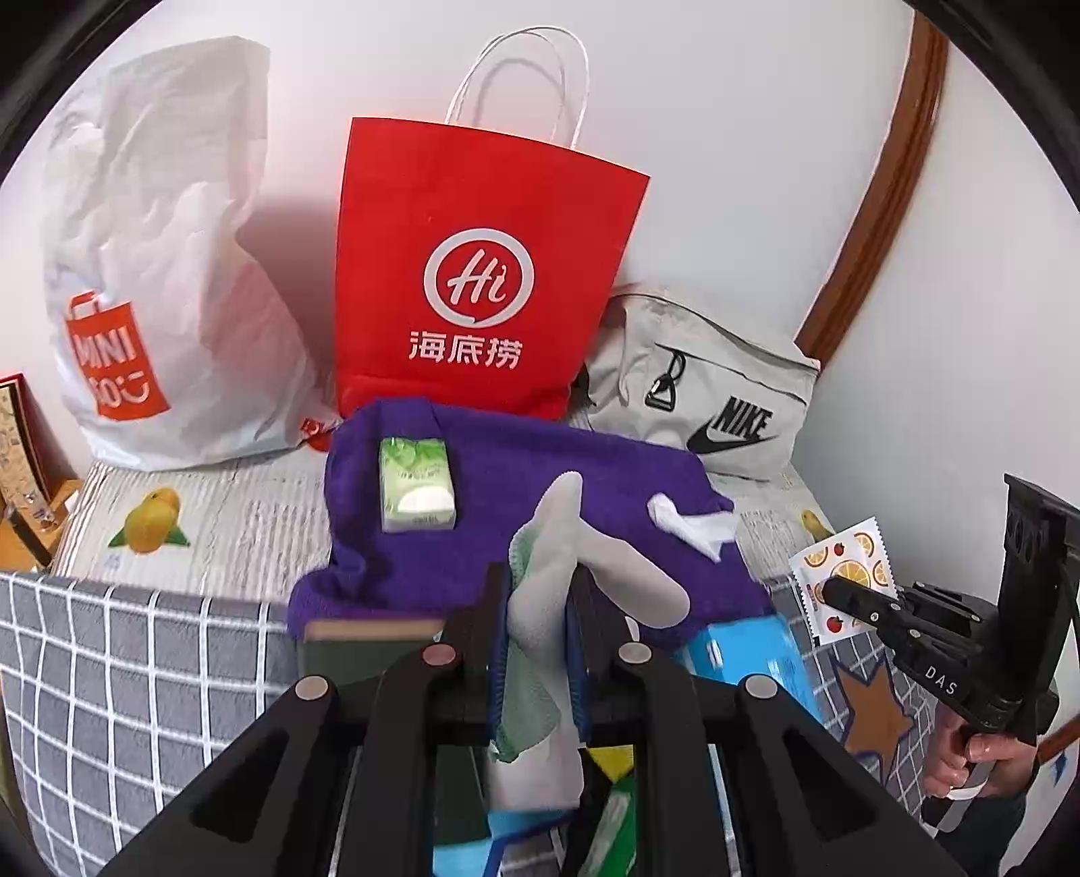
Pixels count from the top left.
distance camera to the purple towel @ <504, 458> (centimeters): 38.3
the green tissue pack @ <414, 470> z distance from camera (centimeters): 30.7
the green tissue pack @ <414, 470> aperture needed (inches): 2.1
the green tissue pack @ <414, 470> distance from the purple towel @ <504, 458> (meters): 0.100
